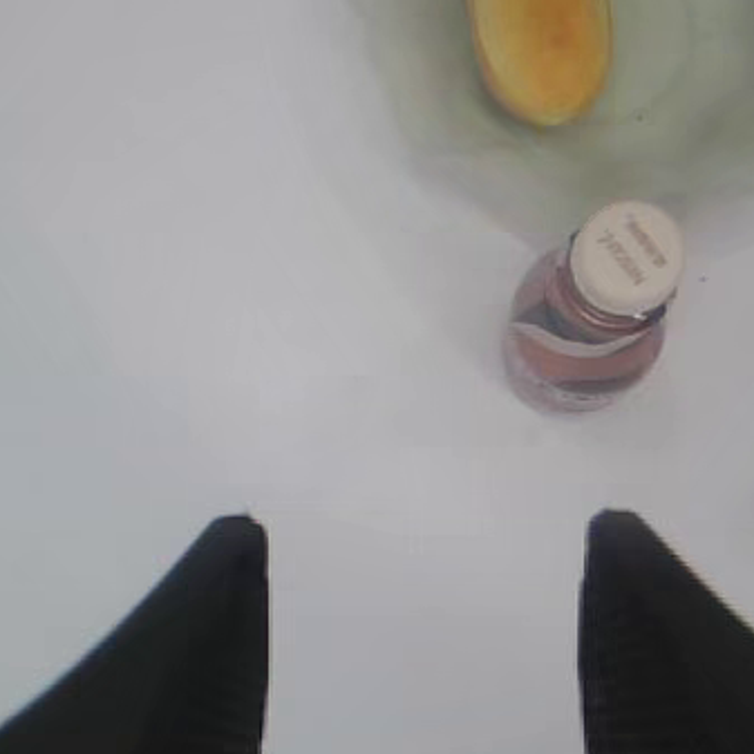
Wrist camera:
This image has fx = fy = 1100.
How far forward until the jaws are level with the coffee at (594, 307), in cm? 20
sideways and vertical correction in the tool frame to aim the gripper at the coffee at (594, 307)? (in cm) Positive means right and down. (5, 5)
